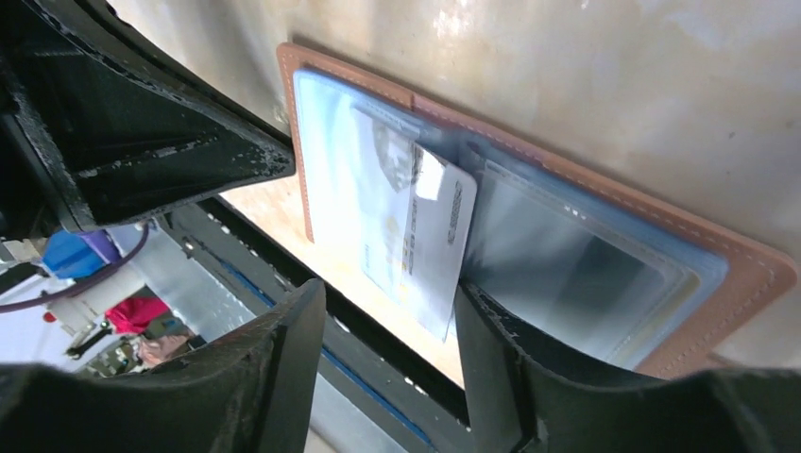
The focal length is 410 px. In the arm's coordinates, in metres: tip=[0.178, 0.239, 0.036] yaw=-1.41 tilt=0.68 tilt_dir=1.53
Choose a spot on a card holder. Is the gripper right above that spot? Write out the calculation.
Card holder: at (760, 277)
Spot straight below the gripper: (417, 259)
Error right in the picture ≈ 0.090 m
Error up in the picture ≈ 0.047 m, ignoring height (the point only appears below the landing spot because of the viewpoint)
Picture right, in the arm's axes = (cos(yaw), sin(yaw)) = (cos(-1.41), sin(-1.41)) = (0.160, -0.987)
Picture up, in the arm's axes = (-sin(yaw), cos(yaw)) = (0.987, 0.160)
Move = error right × picture right + error up × picture up = 0.090 × (0.160, -0.987) + 0.047 × (0.987, 0.160) = (0.061, -0.081) m
Target = tip + move = (0.178, 0.239) + (0.061, -0.081) = (0.239, 0.158) m
Length of the move = √(0.061² + (-0.081)²) = 0.101 m
Lined up (within 0.02 m)? 0.101 ≥ 0.02, so no
